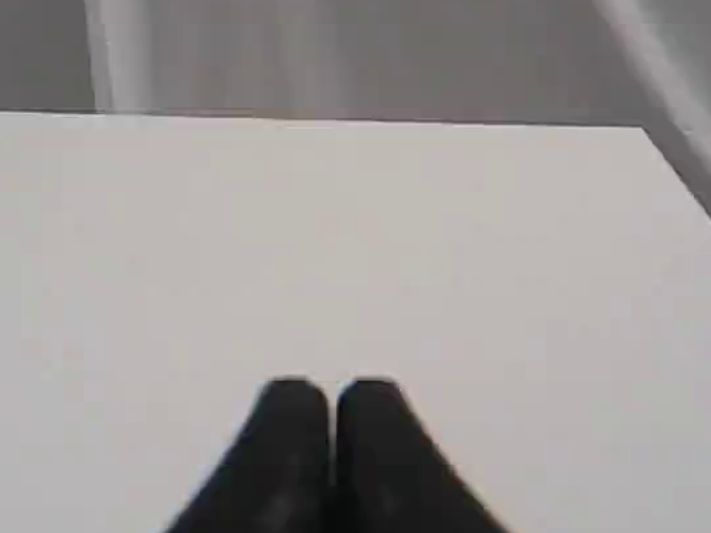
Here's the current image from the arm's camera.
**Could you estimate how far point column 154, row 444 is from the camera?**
Roughly 0.432 meters.

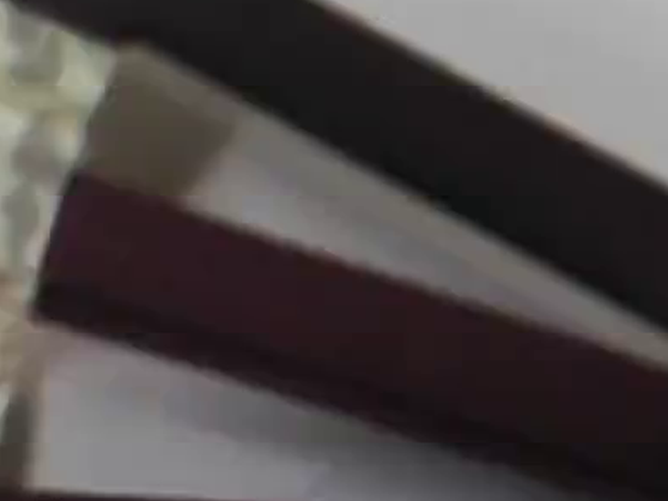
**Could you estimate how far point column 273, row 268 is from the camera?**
Roughly 0.113 meters.

